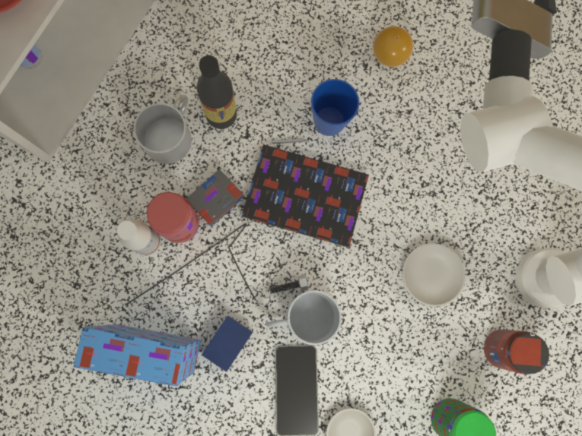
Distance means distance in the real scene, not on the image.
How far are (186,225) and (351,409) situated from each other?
42.4cm

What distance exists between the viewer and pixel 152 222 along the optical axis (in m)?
0.966

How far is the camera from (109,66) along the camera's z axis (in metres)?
1.131

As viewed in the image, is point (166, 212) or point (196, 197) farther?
point (196, 197)

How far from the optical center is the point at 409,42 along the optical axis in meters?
1.102

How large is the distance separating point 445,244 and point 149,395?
1.970ft

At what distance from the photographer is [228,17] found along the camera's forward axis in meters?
1.164

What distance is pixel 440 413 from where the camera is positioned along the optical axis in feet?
3.313

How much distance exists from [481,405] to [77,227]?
2.616ft

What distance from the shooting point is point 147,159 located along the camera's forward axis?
1.115 m

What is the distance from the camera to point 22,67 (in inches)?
44.13

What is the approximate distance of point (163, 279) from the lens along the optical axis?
1.078 meters

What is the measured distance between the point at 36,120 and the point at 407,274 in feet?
2.434

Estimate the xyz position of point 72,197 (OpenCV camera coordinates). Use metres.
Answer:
(-0.403, -0.037, 1.099)

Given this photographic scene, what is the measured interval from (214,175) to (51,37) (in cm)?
41.6

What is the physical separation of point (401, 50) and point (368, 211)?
0.995ft

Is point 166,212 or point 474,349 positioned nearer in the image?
point 166,212

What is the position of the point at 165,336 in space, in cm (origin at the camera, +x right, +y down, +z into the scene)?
(-20.9, 19.7, 99.4)

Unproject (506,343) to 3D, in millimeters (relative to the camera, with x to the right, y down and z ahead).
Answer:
(354, 207, 981)

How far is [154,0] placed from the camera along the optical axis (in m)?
1.161
